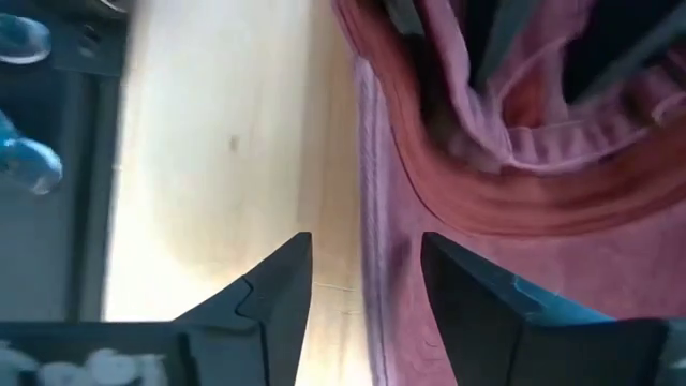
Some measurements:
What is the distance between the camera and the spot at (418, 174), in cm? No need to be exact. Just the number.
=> 13
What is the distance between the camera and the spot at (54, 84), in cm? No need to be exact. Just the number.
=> 13
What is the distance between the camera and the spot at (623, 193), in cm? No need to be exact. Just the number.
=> 14
